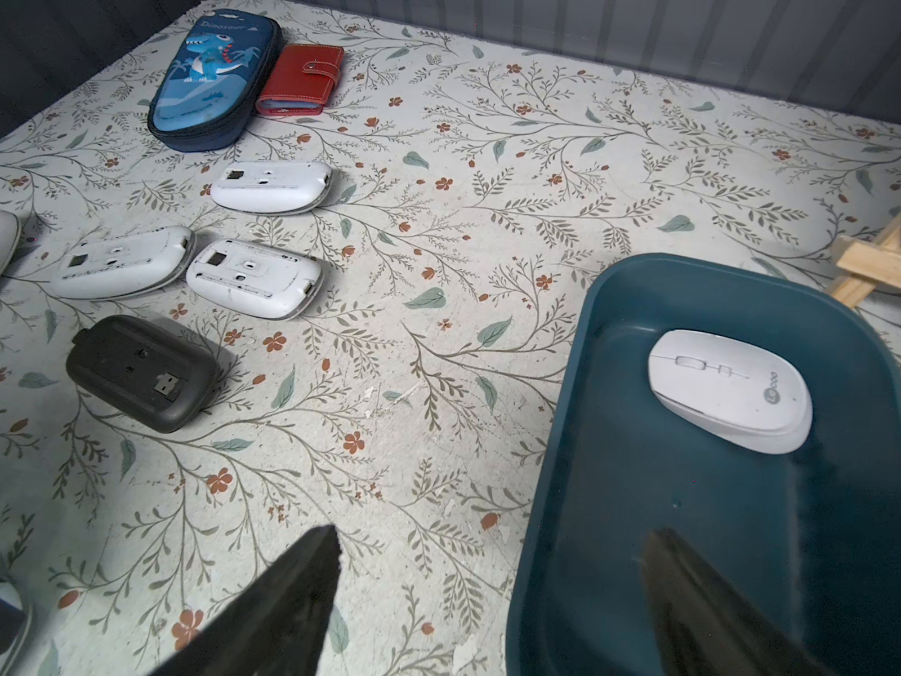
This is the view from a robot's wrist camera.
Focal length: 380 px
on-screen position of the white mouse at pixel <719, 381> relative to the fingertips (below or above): Above
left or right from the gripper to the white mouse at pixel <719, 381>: Right
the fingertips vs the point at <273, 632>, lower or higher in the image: Higher
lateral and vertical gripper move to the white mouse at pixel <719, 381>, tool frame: Right 14 cm / down 4 cm
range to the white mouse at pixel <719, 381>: 23 cm
